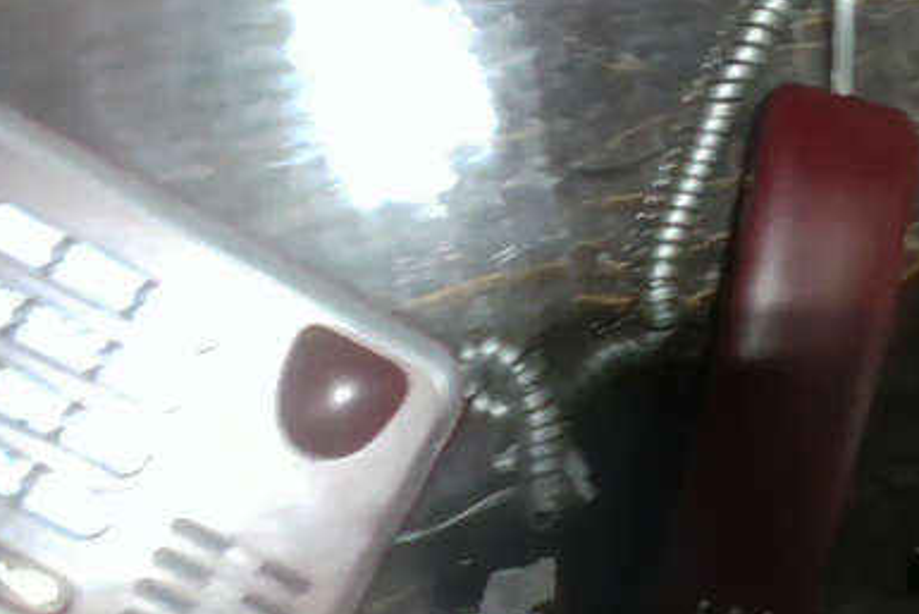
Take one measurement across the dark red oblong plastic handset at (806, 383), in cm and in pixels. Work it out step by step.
Real size ≈ 4.7 cm
Edge pixels: (712, 363), (871, 397)
Size in pixels = √((871 - 712)² + (397 - 363)²) = 163 px
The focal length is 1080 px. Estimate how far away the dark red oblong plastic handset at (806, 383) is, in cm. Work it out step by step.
Distance = focal length × real size / size in pixels = 1080 × 4.7 / 163 = 31.1 cm
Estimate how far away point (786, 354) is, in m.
0.308
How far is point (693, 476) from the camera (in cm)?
31.3
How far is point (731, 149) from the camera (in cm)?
33.0
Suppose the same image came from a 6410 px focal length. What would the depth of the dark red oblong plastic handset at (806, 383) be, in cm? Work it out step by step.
Distance = focal length × real size / size in pixels = 6410 × 4.7 / 163 = 184.8 cm
